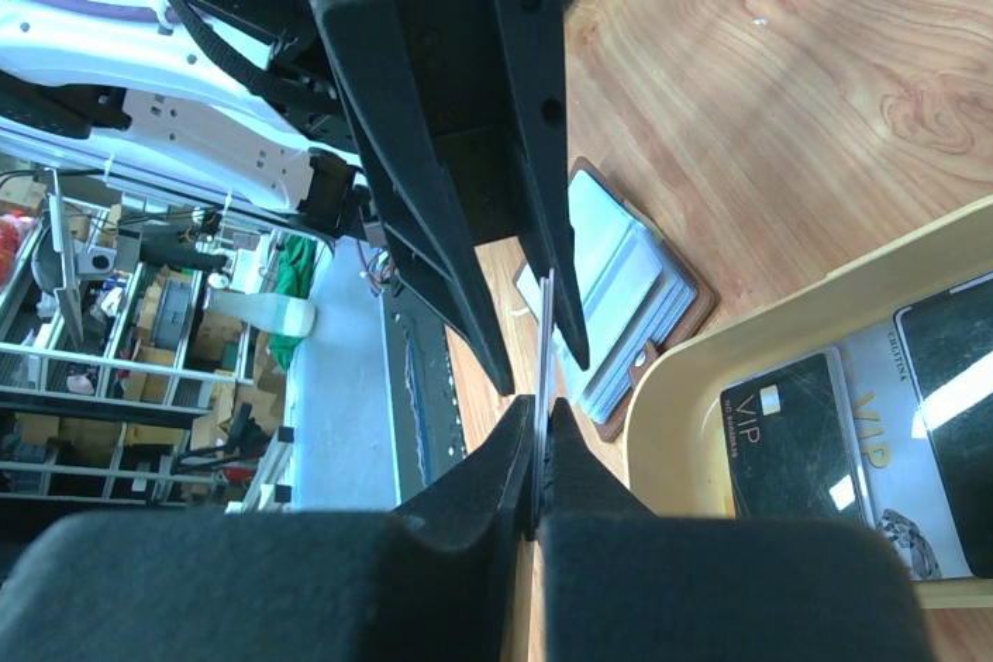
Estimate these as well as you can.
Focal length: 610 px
The side-to-side move that centers the gripper on the pale VIP card at pixel [913, 520] is 12 centimetres right.
The z-distance from the camera to the pale VIP card at pixel [913, 520] is 19 centimetres.
